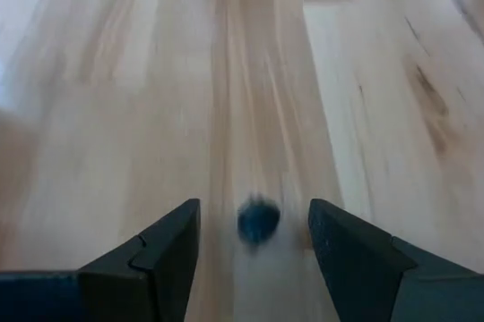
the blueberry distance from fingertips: 0.008 m
